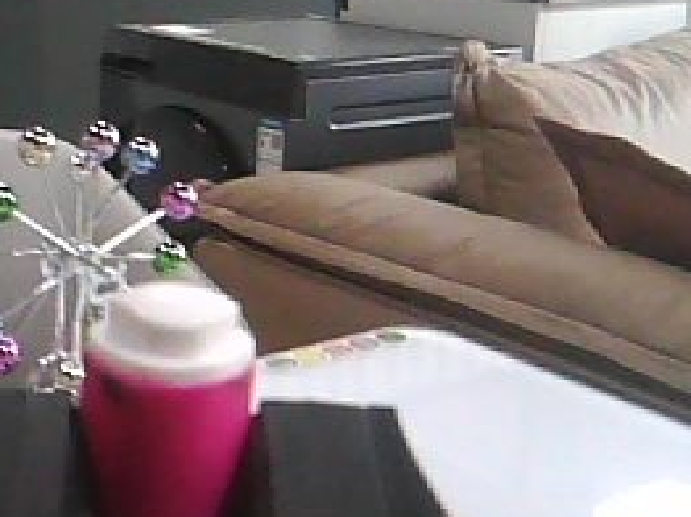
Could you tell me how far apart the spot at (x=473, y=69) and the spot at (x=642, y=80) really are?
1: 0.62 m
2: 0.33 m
2
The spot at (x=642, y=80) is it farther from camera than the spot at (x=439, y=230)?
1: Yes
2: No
1
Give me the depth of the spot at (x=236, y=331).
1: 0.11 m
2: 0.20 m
1
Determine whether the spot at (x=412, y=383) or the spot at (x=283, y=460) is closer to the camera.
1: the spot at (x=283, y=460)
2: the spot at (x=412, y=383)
1
